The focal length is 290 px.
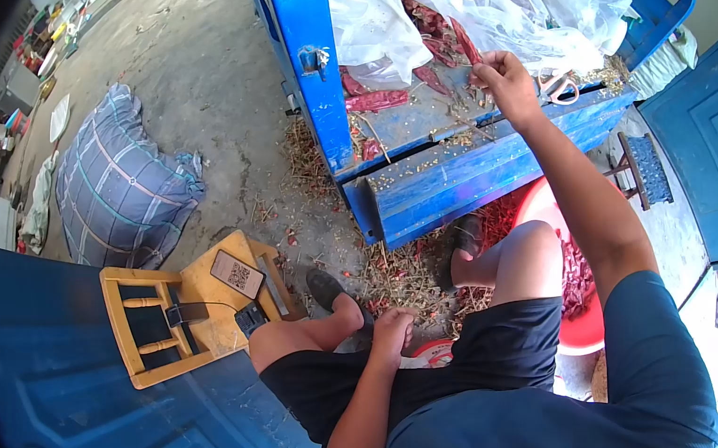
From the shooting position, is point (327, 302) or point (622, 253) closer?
point (622, 253)

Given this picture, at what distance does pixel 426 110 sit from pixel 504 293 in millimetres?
369

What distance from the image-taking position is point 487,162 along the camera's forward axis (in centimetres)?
51.6

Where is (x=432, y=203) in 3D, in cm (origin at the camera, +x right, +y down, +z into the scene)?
(14.6, -4.3, 56.4)

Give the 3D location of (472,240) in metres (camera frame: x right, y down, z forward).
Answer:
(0.381, 0.054, 0.918)

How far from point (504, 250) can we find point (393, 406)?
38.8 cm

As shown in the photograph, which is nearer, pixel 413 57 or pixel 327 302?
pixel 413 57

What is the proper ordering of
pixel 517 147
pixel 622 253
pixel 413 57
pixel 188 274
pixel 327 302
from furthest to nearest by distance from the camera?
pixel 327 302 → pixel 188 274 → pixel 517 147 → pixel 413 57 → pixel 622 253

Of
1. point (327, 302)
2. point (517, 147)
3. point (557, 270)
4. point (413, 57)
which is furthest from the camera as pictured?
point (327, 302)

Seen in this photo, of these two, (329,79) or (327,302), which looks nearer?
(329,79)

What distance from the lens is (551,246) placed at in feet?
1.466

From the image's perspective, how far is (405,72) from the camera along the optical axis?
359 millimetres

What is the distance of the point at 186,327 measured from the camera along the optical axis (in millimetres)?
655

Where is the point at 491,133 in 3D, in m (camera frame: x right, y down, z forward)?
(0.226, -0.163, 0.449)

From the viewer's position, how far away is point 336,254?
1.003 meters

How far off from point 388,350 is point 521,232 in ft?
1.160

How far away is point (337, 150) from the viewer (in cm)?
37.7

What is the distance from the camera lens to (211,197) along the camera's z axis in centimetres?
110.0

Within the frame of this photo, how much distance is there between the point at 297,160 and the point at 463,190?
0.703 metres

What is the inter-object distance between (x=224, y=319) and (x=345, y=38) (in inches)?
27.49

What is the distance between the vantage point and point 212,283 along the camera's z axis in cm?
70.1

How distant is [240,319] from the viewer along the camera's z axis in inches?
24.95

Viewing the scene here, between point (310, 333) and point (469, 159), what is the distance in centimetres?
45.7
